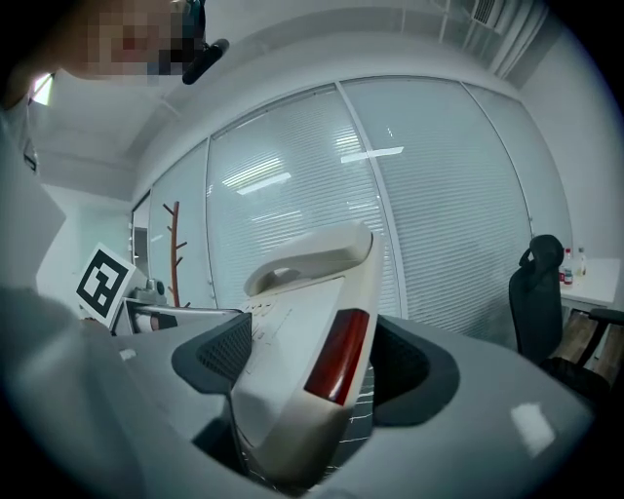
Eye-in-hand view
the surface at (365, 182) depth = 65.1 cm.
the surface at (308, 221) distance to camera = 71.9 cm.
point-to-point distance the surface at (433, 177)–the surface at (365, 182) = 36.4 cm.
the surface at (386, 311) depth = 62.2 cm.
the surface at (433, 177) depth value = 57.4 cm.
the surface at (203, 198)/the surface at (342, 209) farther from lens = The surface at (203, 198).
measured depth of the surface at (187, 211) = 95.7 cm.
